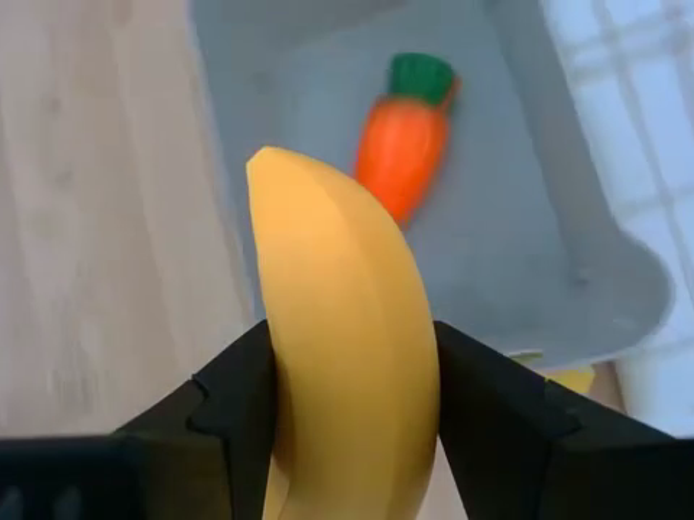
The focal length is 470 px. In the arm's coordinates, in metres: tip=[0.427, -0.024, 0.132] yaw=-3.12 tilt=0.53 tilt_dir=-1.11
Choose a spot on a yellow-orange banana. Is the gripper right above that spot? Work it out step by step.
Yellow-orange banana: at (341, 319)
Where the gripper would land: (359, 346)
Error right in the image ≈ 0.003 m
Error up in the image ≈ 0.006 m
Image right, in the arm's axes = (cos(yaw), sin(yaw)) = (cos(-3.12), sin(-3.12)) = (-1.000, -0.022)
Image up, in the arm's axes = (-sin(yaw), cos(yaw)) = (0.022, -1.000)
Move = error right × image right + error up × image up = 0.003 × (-1.000, -0.022) + 0.006 × (0.022, -1.000) = (-0.003, -0.006) m
New position = tip + move = (0.427, -0.024) + (-0.003, -0.006) = (0.424, -0.030) m
Distance to move = √((-0.003)² + (-0.006)²) = 0.007 m
Lined up (within 0.02 m)? 0.007 < 0.02, so yes
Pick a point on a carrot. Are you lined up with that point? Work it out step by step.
Carrot: at (404, 139)
Where the gripper would land: (359, 346)
Error right in the image ≈ 0.007 m
Error up in the image ≈ 0.084 m
Image right, in the arm's axes = (cos(yaw), sin(yaw)) = (cos(-3.12), sin(-3.12)) = (-1.000, -0.022)
Image up, in the arm's axes = (-sin(yaw), cos(yaw)) = (0.022, -1.000)
Move = error right × image right + error up × image up = 0.007 × (-1.000, -0.022) + 0.084 × (0.022, -1.000) = (-0.005, -0.084) m
New position = tip + move = (0.427, -0.024) + (-0.005, -0.084) = (0.422, -0.108) m
Distance to move = √((-0.005)² + (-0.084)²) = 0.084 m
Lined up (within 0.02 m)? 0.084 ≥ 0.02, so no
